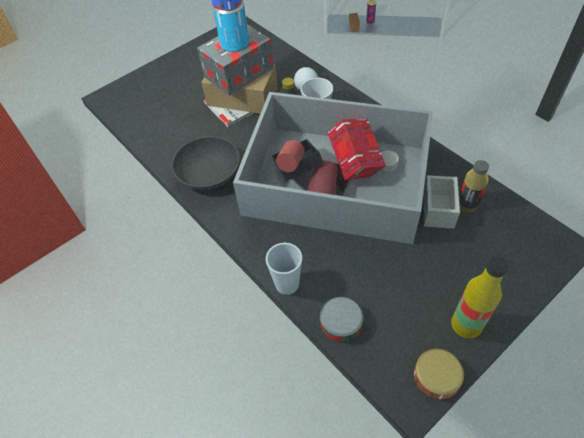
In this picture, how far from the camera is the surface at 263,211?
=> 3.8 ft
In this picture, how far from the camera is the can @ 232,28?
=> 4.0 ft
In this picture, how far from the camera is the box @ 236,63?
=> 4.1 ft
In this picture, how far from the camera is the surface at 94,238?
=> 7.5 ft
